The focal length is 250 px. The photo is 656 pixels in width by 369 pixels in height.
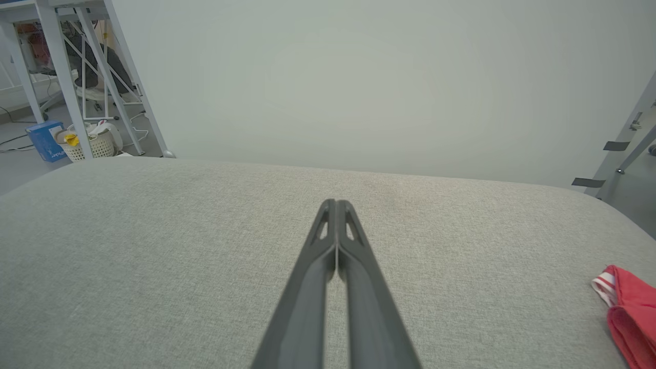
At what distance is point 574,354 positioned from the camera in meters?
0.181

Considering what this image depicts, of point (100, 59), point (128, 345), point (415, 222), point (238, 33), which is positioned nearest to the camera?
point (128, 345)

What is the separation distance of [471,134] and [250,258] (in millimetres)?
478

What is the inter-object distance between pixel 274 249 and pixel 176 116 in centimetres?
51.6

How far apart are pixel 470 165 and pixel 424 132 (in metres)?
0.129

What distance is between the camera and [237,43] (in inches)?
19.66

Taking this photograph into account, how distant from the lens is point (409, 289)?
0.752 feet

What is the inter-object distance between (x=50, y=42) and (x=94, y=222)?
827mm

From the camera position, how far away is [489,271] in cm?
24.5

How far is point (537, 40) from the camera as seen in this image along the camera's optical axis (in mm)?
402

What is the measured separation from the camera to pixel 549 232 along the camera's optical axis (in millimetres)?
293

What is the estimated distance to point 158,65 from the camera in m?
0.552

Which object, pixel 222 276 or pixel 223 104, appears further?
pixel 223 104

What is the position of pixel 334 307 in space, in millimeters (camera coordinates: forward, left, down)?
(216, -6, 108)

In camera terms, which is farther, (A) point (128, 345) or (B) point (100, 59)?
(B) point (100, 59)

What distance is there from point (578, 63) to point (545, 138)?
14.0cm

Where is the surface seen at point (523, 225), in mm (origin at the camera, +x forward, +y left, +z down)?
(304, -241, 52)

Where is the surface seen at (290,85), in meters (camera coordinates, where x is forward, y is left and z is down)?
(0.521, 0.075, -0.200)

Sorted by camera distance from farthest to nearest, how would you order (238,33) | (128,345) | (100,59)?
(100,59) > (238,33) > (128,345)

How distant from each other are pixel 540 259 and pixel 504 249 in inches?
1.39

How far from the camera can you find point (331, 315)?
0.211 m

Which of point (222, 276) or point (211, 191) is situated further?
point (211, 191)

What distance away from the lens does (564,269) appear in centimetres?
24.7
